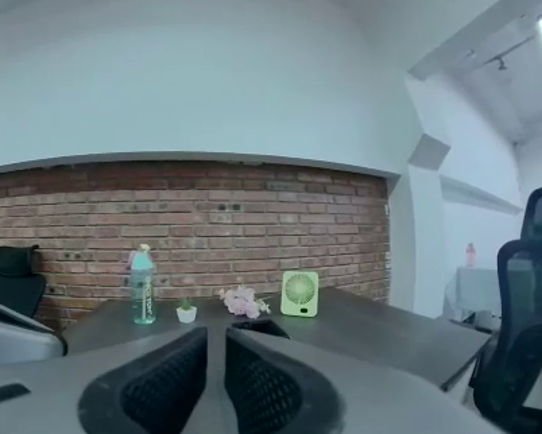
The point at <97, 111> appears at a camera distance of 67.7 cm.
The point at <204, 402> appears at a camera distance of 26.3 cm.
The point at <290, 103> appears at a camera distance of 104.2 cm.
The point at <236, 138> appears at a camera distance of 90.7 cm.
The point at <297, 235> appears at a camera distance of 111.3 cm.
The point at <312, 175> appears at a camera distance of 119.2 cm.
